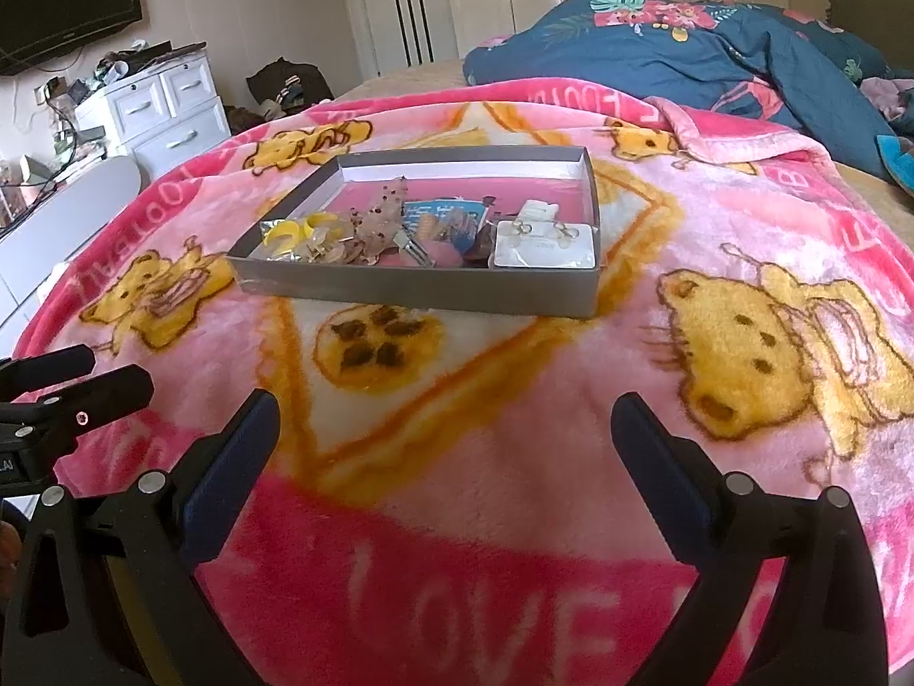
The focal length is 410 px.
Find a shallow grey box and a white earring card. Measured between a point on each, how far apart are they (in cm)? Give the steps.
Shallow grey box: pixel (423, 294), depth: about 28.4 cm
White earring card: pixel (543, 244), depth: about 25.7 cm
Offset in the image plane: about 8.4 cm
Depth offset = 28.4 - 25.7 = 2.7 cm
Straight-line distance = sqrt(offset in the image plane^2 + depth offset^2) = sqrt(8.4^2 + 2.7^2) = 8.8 cm
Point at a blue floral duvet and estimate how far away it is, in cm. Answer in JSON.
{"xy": [684, 43], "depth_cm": 48.4}
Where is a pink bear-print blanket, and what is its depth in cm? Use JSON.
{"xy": [516, 418], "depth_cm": 20.0}
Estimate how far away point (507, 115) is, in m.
0.591
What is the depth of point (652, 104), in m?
0.505
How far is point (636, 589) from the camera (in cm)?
11.5
